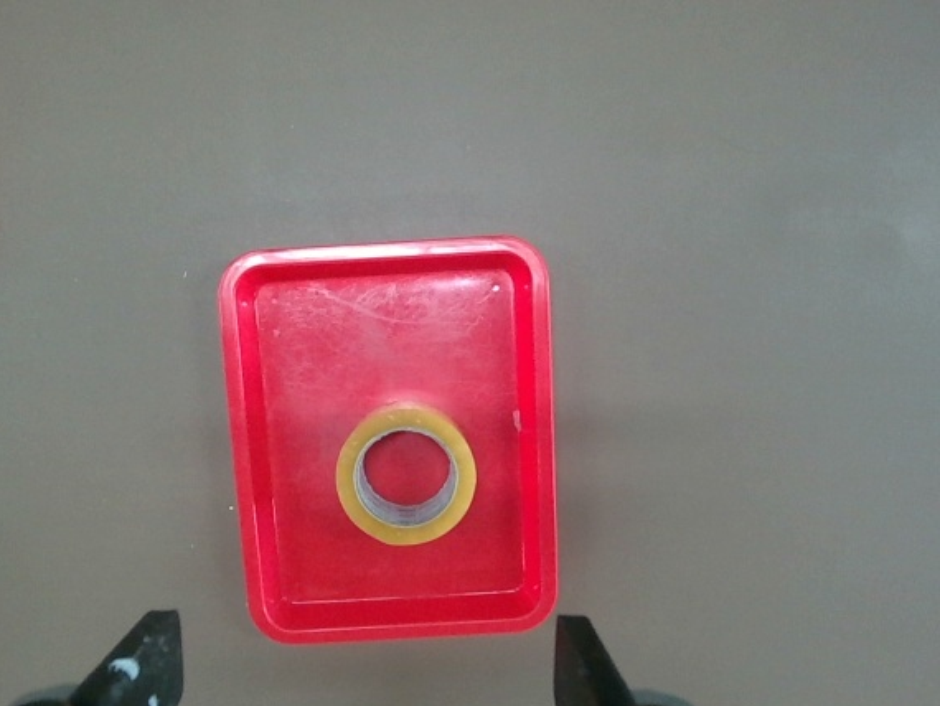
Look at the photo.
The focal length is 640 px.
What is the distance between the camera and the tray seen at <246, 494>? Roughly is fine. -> 21 inches
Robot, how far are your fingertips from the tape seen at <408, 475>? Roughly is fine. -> 16 inches
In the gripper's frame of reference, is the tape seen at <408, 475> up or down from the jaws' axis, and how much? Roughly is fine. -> Down 2 inches
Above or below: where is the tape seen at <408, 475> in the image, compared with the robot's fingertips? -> Above
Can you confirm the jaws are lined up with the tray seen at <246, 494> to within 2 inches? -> No
